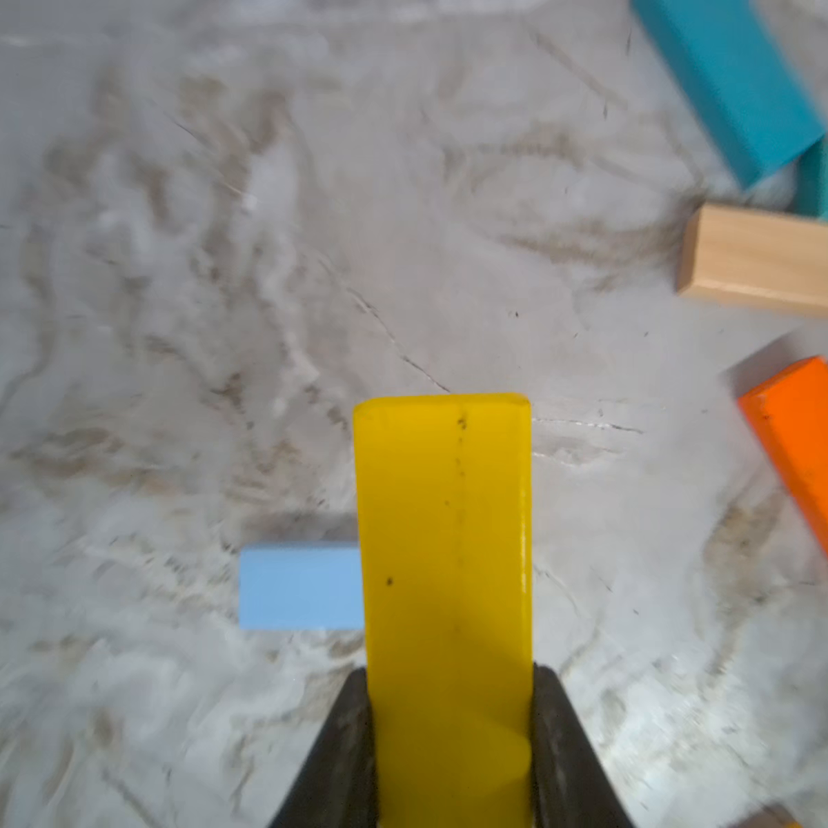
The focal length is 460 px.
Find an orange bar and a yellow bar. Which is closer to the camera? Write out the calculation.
Orange bar: pixel (800, 412), depth ≈ 16.8 cm
Yellow bar: pixel (441, 450), depth ≈ 7.4 cm
Depths: 7.4 < 16.8
Answer: yellow bar
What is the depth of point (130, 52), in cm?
19.3
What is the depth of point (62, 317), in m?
0.19
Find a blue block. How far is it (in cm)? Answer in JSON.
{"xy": [753, 107], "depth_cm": 16.9}
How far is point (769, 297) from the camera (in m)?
0.17
